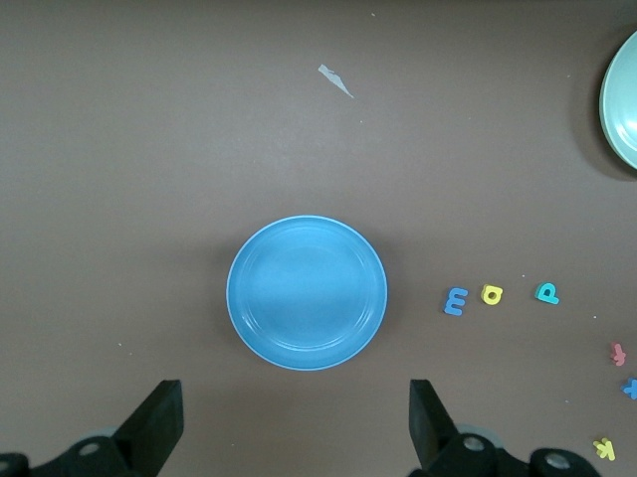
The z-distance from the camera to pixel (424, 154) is 48.3 cm.
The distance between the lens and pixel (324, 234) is 48.2 cm.
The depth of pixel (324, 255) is 48.8 cm.
